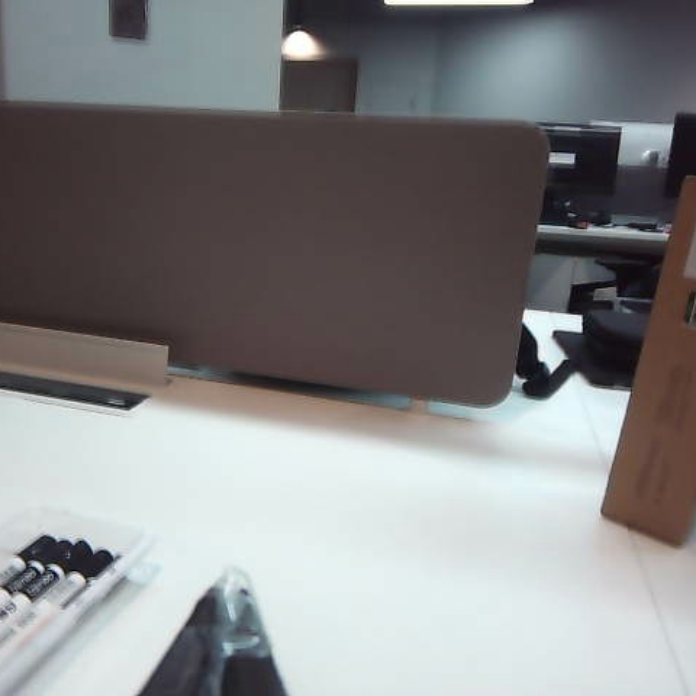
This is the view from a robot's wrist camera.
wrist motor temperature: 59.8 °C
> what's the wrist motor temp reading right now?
The wrist motor is reading 59.8 °C.
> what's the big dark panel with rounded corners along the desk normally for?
dividing desks for privacy
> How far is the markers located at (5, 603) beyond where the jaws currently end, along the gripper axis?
19.9 cm
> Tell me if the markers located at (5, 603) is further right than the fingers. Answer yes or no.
no
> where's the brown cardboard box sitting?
The cardboard box is on the white desk, to the right of the dark panel.
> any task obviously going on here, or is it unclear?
unclear, nothing is being handled
